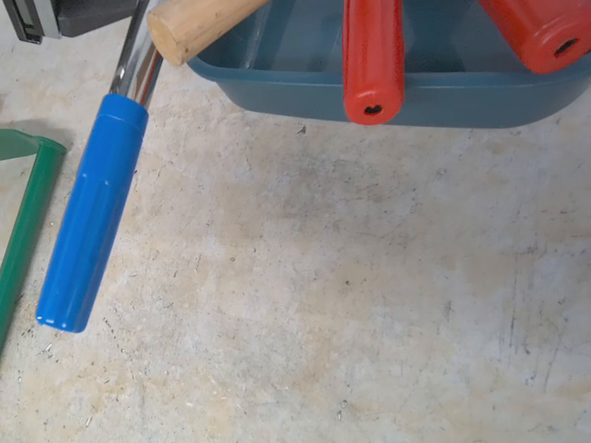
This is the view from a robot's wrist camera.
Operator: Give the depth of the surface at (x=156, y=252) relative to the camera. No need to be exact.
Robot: Somewhere near 31 cm.
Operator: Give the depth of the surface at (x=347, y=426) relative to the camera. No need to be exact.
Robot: Somewhere near 25 cm.
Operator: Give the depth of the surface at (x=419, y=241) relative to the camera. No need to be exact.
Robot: Somewhere near 27 cm.
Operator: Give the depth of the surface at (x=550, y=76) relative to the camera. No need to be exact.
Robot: Somewhere near 21 cm.
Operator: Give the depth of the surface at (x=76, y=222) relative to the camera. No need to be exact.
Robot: Somewhere near 16 cm.
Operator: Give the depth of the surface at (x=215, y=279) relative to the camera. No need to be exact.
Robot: Somewhere near 29 cm.
